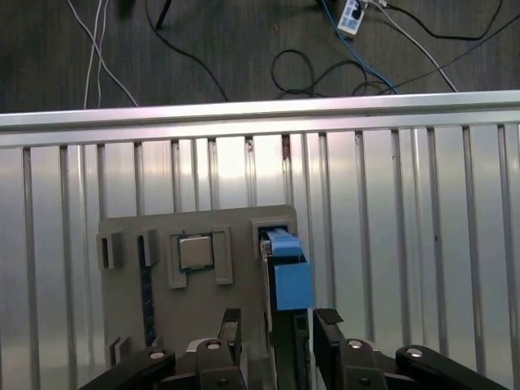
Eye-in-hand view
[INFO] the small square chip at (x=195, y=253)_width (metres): 0.032
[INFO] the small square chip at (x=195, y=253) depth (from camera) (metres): 0.326
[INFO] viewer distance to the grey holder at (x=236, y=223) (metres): 0.336
